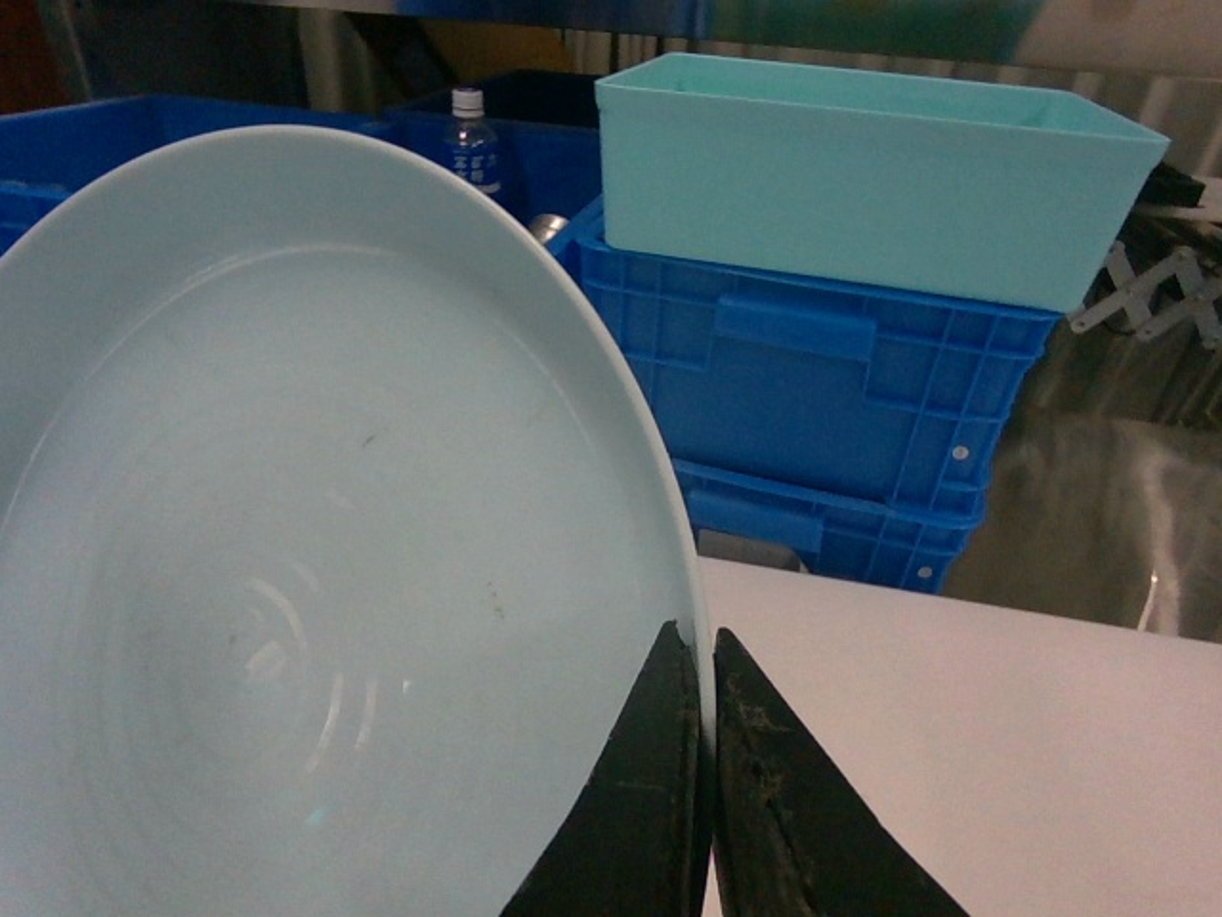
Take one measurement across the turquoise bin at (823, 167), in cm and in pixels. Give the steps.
Actual span ≈ 30.8 cm
Opposite edges: (602, 135), (1128, 211)
Span in pixels = √((1128 − 602)² + (211 − 135)²) = 531 px
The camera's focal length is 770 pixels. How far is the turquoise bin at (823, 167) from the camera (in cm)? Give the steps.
Distance from the camera = focal length × actual span / span in pixels = 770 × 30.8 / 531 = 44.7 cm
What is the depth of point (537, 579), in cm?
11.6
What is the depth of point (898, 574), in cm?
59.3
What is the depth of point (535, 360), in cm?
11.7
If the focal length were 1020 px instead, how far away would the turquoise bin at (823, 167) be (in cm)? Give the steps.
Distance from the camera = focal length × actual span / span in pixels = 1020 × 30.8 / 531 = 59.2 cm
